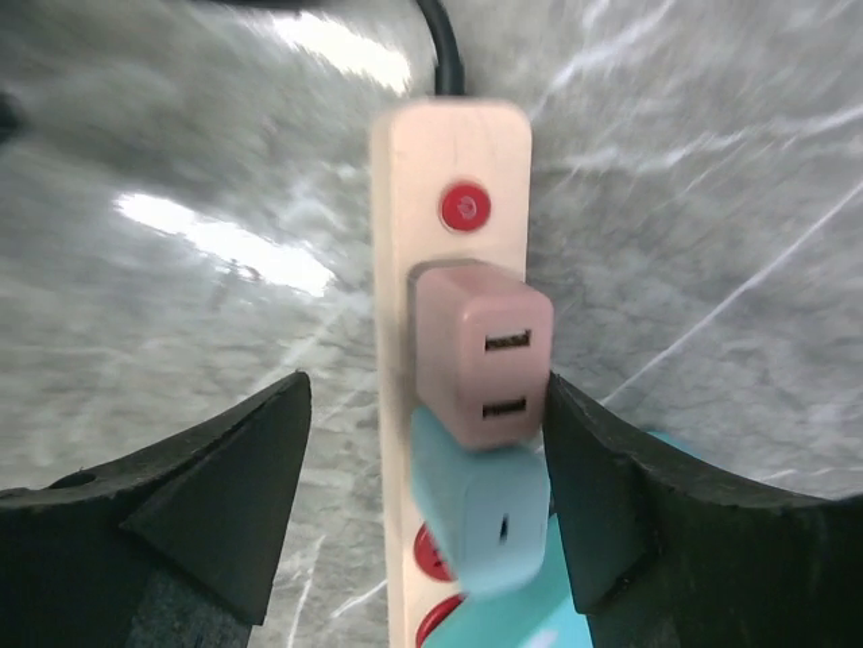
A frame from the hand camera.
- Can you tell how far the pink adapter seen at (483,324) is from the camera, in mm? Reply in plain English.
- From the lens, the pink adapter seen at (483,324) is about 126 millimeters away.
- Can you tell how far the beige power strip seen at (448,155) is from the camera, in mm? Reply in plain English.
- From the lens, the beige power strip seen at (448,155) is about 158 millimeters away.
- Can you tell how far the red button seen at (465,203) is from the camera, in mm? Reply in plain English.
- From the lens, the red button seen at (465,203) is about 162 millimeters away.
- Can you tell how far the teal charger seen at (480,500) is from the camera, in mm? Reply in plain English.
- From the lens, the teal charger seen at (480,500) is about 138 millimeters away.
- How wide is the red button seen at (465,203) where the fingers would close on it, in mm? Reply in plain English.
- For the red button seen at (465,203), the width is 15 millimeters.
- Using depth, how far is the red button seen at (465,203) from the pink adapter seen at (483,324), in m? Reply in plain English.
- Taking depth into account, the red button seen at (465,203) and the pink adapter seen at (483,324) are 0.052 meters apart.
